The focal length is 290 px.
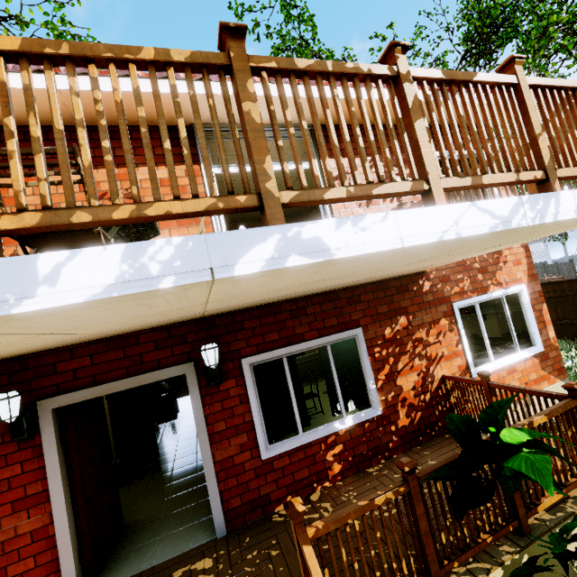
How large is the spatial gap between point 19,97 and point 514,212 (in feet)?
16.7

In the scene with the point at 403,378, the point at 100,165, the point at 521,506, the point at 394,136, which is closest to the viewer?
the point at 394,136

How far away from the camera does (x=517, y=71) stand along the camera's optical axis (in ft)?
7.06

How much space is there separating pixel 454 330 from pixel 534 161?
3.86 metres

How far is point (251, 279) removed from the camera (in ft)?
4.88

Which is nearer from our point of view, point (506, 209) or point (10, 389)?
point (506, 209)

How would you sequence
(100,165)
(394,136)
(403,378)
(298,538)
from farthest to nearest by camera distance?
(403,378)
(100,165)
(298,538)
(394,136)

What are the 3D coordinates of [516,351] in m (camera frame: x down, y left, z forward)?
(1.25, -4.56, 5.78)

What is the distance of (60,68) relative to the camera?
3.36 meters

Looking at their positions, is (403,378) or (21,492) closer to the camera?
(21,492)

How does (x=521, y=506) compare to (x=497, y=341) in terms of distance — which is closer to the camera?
(x=521, y=506)

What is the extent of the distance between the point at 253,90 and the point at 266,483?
4.47 metres

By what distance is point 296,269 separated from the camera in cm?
146

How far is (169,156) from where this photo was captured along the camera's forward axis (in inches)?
52.2

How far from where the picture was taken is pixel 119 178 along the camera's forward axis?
13.1 ft

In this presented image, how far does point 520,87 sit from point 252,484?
5.04 meters

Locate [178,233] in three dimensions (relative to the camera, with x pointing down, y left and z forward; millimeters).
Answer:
(-791, 1576, 4117)

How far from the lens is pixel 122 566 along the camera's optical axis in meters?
3.56

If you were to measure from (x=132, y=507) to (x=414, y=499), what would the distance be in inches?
188

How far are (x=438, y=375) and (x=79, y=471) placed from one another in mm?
5480

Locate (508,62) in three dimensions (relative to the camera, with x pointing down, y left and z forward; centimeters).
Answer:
(-170, -166, 218)

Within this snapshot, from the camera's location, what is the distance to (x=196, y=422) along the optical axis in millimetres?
3793

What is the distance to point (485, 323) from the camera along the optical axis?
7414 millimetres
